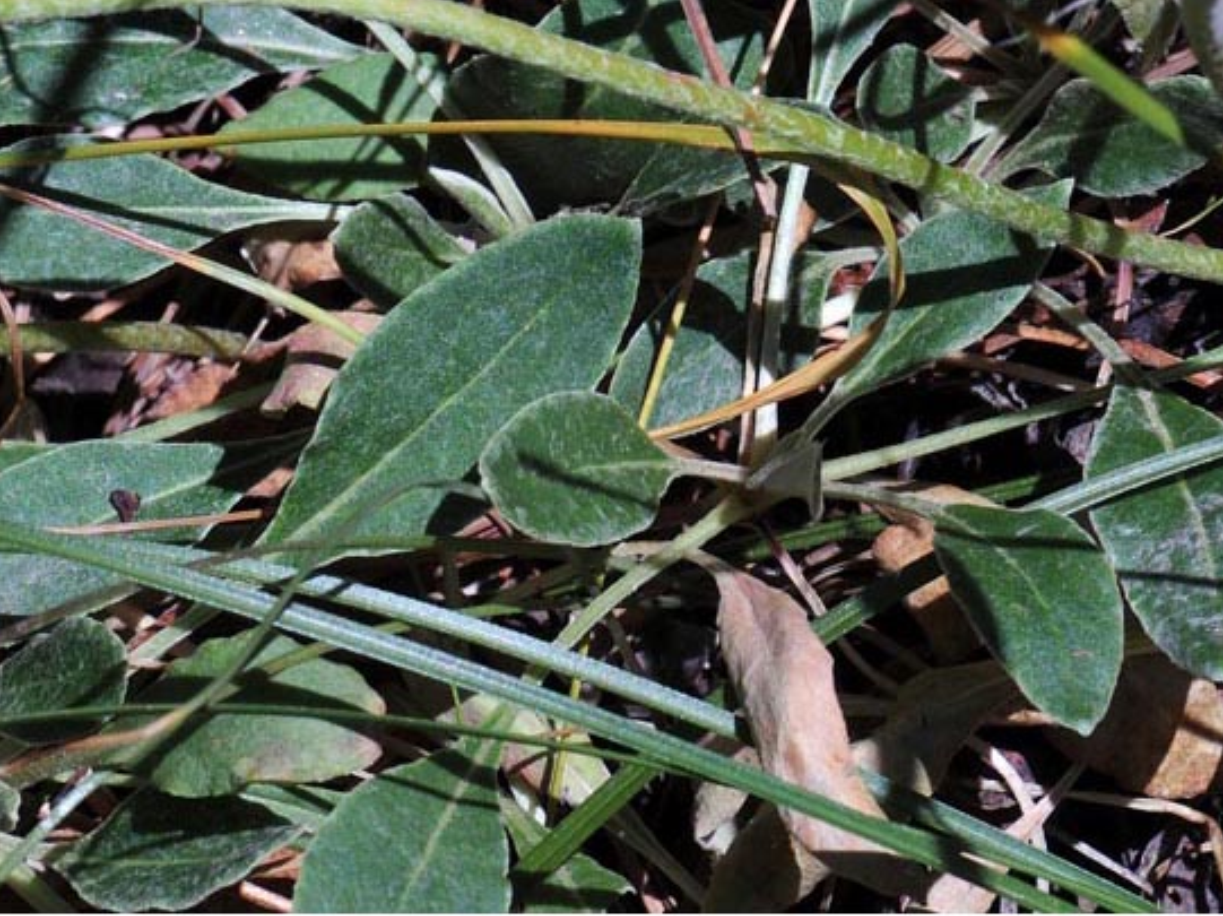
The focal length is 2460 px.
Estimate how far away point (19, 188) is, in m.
0.319
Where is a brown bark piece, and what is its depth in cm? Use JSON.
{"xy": [1163, 736], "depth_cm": 30.6}
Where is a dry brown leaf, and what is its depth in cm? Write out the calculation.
Pixel: (799, 724)
Edges: (722, 564), (882, 892)
Span in pixels = √((882 − 722)² + (892 − 564)²) = 365 px
Actual span ≈ 4.2 cm
Depth = focal length × actual span ÷ span in pixels = 2460 × 4.2 ÷ 365 = 28.3 cm
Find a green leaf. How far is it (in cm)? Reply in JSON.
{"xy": [100, 197], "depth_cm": 32.3}
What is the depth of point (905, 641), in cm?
31.8
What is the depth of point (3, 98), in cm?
32.5
